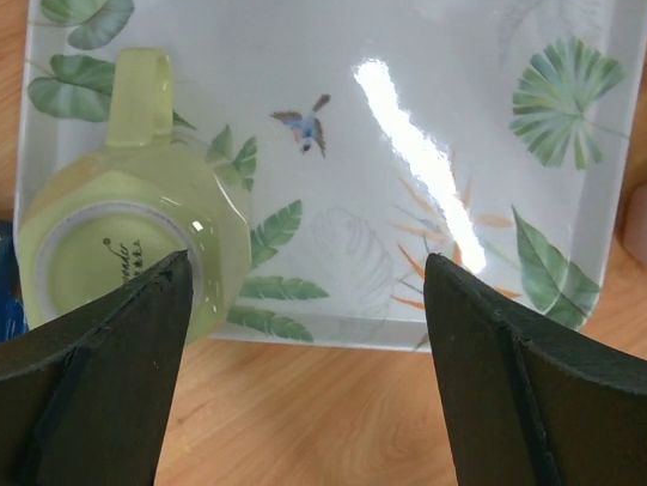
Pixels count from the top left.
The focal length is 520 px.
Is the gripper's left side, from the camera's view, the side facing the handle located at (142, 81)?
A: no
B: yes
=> B
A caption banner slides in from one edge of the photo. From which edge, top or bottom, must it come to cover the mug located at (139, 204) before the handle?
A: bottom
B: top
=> A
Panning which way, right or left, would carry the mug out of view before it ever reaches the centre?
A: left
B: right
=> B
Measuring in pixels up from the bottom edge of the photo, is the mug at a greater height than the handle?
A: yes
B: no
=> B
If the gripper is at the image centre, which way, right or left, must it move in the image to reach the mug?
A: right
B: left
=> B
